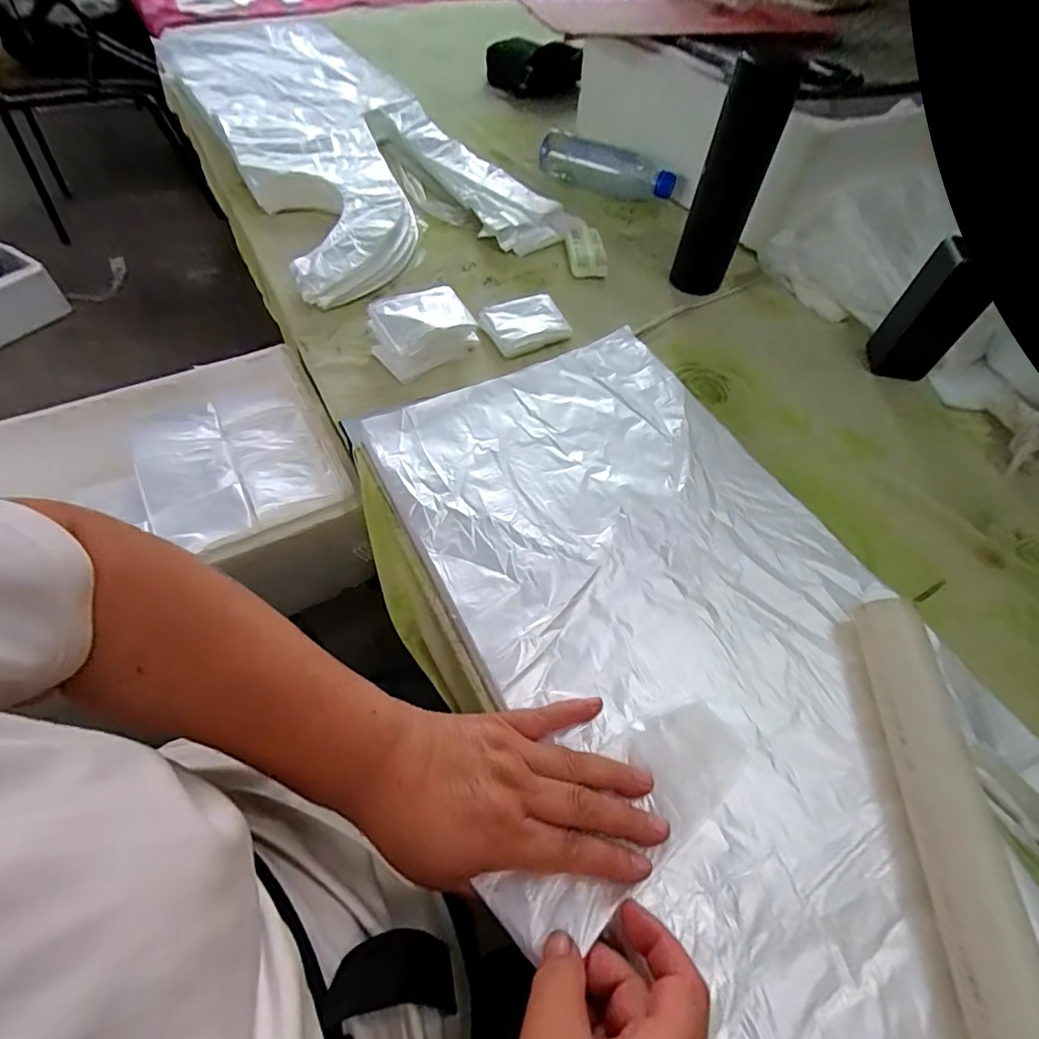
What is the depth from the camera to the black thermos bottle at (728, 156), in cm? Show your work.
Opposite edges: (775, 50), (697, 296)
Actual span across the view ≈ 27.9 cm
Span in pixels = √((775 - 697)² + (296 - 50)²) = 258 px
Focal length ≈ 520 px
Distance from the camera = focal length × actual span / span in pixels = 520 × 27.9 / 258 = 56.2 cm
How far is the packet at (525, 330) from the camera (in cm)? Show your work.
Opposite edges: (488, 337), (561, 311)
Actual span across the view ≈ 8.4 cm
Span in pixels = √((561 - 488)² + (337 - 311)²) = 77 px
Distance from the camera = focal length × actual span / span in pixels = 520 × 8.4 / 77 = 56.7 cm
